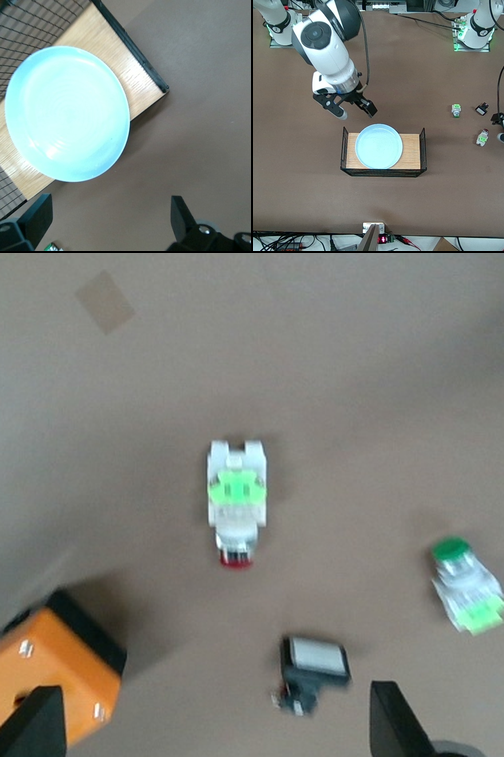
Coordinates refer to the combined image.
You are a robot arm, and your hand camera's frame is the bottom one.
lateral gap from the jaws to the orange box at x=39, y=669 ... Left 12.2cm
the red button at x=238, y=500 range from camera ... 32.9cm
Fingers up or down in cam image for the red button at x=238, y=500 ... Up
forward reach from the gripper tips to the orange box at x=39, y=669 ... 14.7cm
